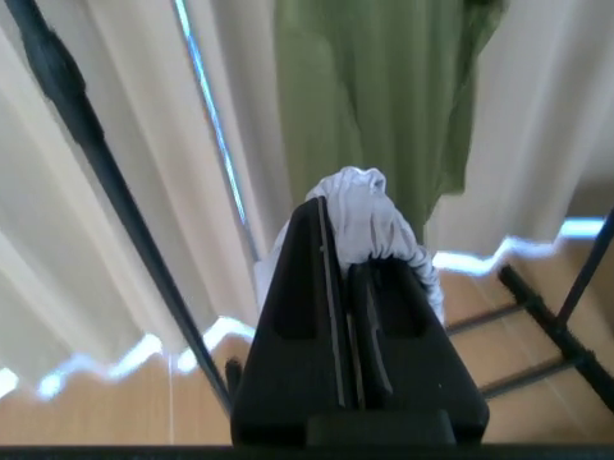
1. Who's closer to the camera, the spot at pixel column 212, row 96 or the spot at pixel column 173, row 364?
The spot at pixel column 212, row 96.
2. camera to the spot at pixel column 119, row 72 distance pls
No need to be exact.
Approximately 569mm.
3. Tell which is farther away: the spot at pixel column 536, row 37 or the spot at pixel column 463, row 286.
The spot at pixel column 463, row 286.
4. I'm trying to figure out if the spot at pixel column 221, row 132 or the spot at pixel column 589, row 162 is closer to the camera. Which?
The spot at pixel column 221, row 132.
